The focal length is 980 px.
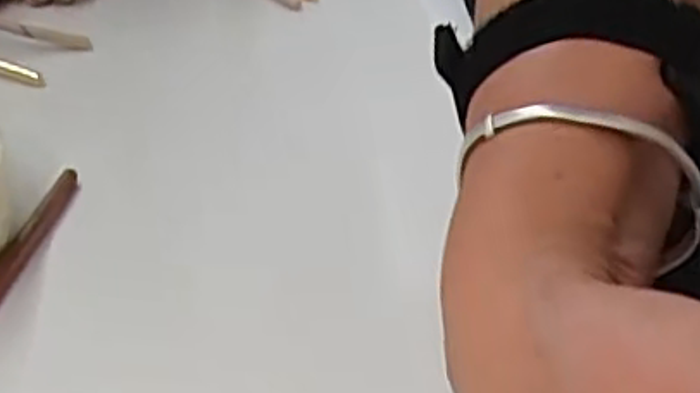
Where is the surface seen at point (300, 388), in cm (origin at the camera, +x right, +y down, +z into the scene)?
(-1.8, 7.0, 35.3)

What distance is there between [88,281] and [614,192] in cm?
22.3

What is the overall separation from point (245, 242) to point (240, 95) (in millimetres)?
77

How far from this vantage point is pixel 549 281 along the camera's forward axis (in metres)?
0.184

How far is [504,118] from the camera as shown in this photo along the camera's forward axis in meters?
0.232

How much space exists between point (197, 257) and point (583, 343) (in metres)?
0.250

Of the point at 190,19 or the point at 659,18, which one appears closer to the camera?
the point at 659,18

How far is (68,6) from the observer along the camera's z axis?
45.1 cm

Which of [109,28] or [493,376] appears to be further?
[109,28]

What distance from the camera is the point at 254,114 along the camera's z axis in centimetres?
43.8

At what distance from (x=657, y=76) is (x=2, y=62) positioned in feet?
0.893

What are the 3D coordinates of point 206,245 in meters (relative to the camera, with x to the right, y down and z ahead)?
(-0.059, 0.020, 0.399)

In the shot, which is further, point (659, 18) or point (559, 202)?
point (659, 18)

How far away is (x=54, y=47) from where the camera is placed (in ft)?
1.391

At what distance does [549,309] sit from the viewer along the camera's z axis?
0.575ft

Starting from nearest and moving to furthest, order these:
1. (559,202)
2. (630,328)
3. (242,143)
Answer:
(630,328), (559,202), (242,143)

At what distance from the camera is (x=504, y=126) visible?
23.2 centimetres

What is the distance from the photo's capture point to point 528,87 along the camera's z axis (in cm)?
25.0

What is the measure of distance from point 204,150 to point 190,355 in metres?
0.102

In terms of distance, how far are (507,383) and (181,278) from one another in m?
0.234

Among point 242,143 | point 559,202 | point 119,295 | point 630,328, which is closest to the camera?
point 630,328

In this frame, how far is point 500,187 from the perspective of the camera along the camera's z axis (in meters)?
0.221

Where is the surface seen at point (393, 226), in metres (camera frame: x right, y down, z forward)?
(0.017, 0.012, 0.397)
